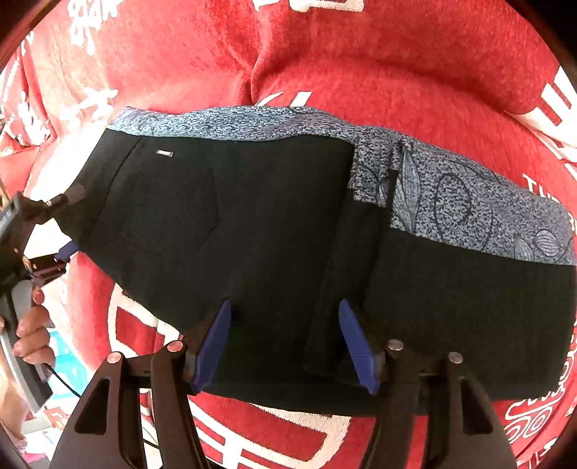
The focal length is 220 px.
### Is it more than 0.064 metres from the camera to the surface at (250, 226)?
Yes

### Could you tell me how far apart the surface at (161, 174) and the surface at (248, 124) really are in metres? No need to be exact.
0.10 metres

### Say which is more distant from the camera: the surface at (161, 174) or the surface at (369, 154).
The surface at (161, 174)

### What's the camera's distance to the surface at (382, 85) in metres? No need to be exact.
0.18 metres

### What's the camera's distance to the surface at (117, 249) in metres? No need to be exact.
0.17 metres

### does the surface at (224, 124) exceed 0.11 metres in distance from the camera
Yes

